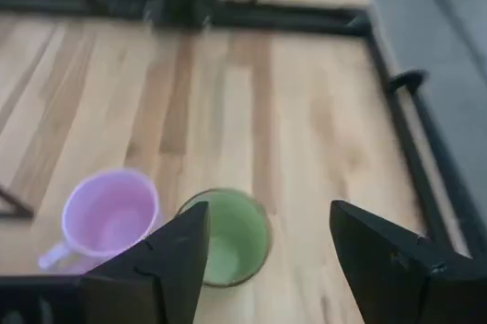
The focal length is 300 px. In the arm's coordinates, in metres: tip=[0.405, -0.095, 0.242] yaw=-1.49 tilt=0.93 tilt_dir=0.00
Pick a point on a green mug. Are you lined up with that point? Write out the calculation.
Green mug: pixel (238, 222)
Going straight down, the gripper lands at: (224, 301)
Offset right in the picture: about 0.007 m
Offset up in the picture: about 0.062 m
Picture right, in the arm's axes = (cos(yaw), sin(yaw)) = (cos(-1.49), sin(-1.49)) = (0.081, -0.997)
Picture up, in the arm's axes = (-sin(yaw), cos(yaw)) = (0.997, 0.081)
Move = offset right * picture right + offset up * picture up = 0.007 * (0.081, -0.997) + 0.062 * (0.997, 0.081) = (0.062, -0.002) m
Target = tip + move = (0.405, -0.095) + (0.062, -0.002) = (0.467, -0.097) m
Distance to move = sqrt(0.062^2 + (-0.002)^2) = 0.062 m
Lined up (within 0.02 m)? 0.062 >= 0.02, so no
